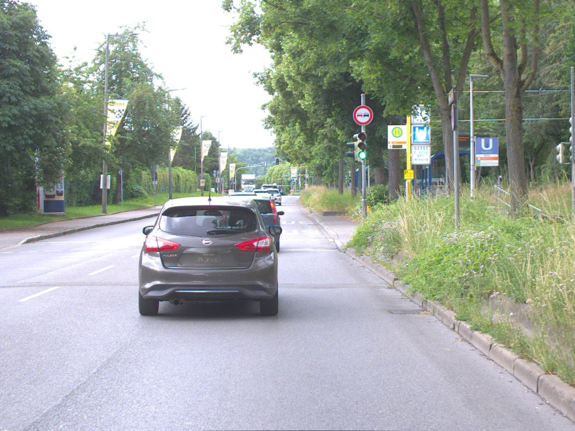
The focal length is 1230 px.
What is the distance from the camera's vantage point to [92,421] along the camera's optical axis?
8.43 m

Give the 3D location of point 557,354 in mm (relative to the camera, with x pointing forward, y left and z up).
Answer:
(9711, -2128, -1088)

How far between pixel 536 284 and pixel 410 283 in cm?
707

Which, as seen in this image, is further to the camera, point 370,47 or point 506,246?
point 370,47

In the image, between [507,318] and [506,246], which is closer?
[507,318]

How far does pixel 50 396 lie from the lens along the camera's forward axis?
9496mm

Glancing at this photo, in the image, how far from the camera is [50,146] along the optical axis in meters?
51.6

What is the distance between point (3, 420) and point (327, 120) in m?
58.0

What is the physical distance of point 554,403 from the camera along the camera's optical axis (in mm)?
9073

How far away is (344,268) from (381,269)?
1067 millimetres

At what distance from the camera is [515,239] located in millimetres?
15751

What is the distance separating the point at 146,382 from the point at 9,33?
39.4 meters

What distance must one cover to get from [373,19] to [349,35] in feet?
2.33

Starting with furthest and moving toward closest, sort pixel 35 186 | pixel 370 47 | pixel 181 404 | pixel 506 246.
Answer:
1. pixel 35 186
2. pixel 370 47
3. pixel 506 246
4. pixel 181 404

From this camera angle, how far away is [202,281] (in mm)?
14599

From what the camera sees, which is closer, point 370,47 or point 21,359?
point 21,359

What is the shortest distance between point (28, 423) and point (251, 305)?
7.21 metres

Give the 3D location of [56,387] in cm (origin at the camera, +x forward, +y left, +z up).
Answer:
(997, 187, -138)

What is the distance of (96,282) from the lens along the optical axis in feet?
71.5

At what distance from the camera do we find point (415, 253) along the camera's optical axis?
2284 centimetres

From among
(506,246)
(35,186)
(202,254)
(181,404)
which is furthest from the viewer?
(35,186)

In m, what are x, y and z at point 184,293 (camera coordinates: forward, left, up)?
(14.67, 1.22, -0.92)

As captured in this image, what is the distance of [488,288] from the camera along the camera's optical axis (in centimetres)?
1464
